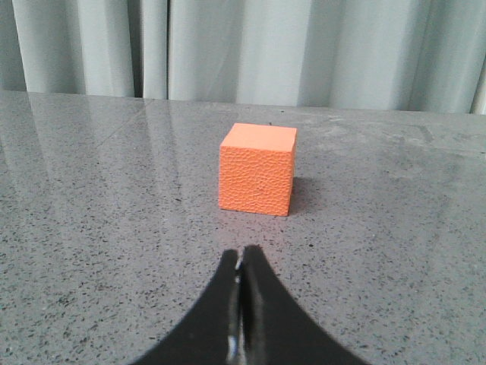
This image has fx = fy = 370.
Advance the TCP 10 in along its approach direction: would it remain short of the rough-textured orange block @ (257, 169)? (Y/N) N
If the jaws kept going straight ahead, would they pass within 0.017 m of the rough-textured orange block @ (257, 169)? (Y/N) N
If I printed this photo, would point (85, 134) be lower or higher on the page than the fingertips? higher
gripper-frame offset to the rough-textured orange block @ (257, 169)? right: 0.4 in, down: 1.3 in, forward: 7.4 in
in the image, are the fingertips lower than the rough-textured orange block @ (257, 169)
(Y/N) Y
